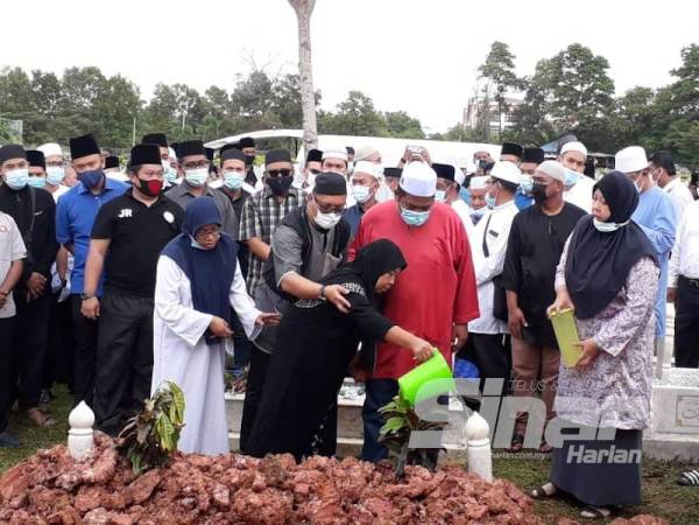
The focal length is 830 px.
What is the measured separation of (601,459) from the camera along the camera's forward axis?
4.49 meters

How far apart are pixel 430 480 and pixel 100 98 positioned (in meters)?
50.8

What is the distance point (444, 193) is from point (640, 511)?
3.10 metres

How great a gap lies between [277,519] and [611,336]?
83.7 inches

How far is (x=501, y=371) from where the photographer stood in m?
5.93

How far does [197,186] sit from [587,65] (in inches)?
1609

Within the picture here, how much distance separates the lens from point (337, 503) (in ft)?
10.4

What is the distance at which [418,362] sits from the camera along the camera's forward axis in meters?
4.02

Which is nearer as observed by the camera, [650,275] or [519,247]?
[650,275]

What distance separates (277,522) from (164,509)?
16.8 inches

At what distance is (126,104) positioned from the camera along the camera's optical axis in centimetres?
4759

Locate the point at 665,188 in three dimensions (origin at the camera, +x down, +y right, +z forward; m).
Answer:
(-0.80, 3.42, 8.95)

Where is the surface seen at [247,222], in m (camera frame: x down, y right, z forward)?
(-0.27, -0.69, 5.58)

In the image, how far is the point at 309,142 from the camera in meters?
15.5

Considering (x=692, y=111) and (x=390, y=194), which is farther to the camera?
(x=692, y=111)

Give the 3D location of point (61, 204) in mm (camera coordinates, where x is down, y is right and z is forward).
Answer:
(-427, -2136, 6129)

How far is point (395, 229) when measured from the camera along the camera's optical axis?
457 cm

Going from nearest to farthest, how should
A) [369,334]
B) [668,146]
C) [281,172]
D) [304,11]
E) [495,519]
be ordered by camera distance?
[495,519], [369,334], [281,172], [304,11], [668,146]

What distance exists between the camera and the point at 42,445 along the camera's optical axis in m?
5.71

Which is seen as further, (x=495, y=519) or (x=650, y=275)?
(x=650, y=275)

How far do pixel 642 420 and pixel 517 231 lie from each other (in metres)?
1.55

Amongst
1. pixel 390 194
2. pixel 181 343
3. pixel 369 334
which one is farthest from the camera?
pixel 390 194

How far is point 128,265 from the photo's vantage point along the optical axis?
543 centimetres
